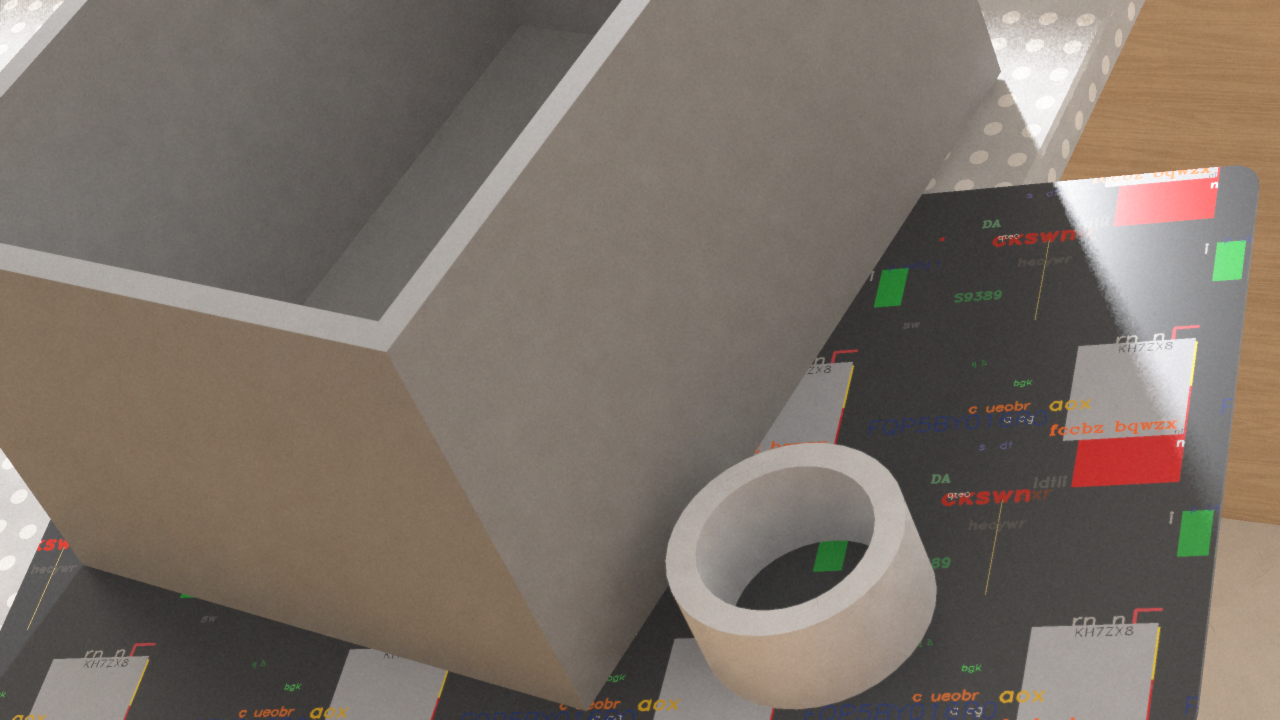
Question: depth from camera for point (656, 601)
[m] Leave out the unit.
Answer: 1.26

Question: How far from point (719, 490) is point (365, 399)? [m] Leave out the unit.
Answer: 0.18

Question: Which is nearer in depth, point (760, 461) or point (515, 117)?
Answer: point (760, 461)

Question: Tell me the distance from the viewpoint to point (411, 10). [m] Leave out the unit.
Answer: 1.51

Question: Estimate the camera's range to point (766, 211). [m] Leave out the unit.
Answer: 1.28

